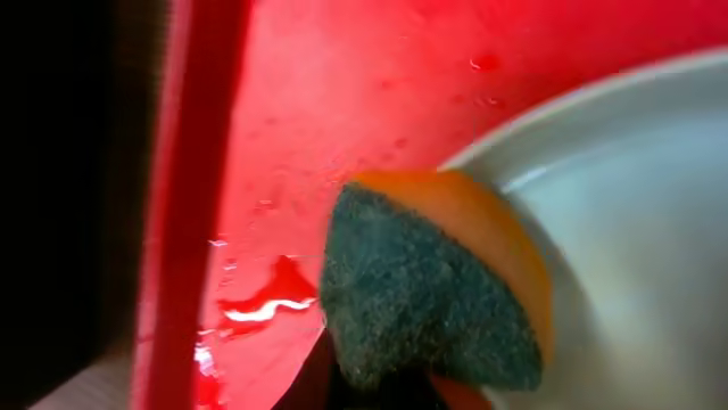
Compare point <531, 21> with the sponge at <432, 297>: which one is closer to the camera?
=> The sponge at <432, 297>
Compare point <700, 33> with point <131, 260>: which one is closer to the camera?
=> Point <700, 33>
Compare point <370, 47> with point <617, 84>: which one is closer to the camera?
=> Point <617, 84>
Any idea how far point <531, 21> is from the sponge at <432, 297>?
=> 7.6 centimetres
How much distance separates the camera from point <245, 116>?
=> 12.4 centimetres
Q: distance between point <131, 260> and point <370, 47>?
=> 12.5 centimetres
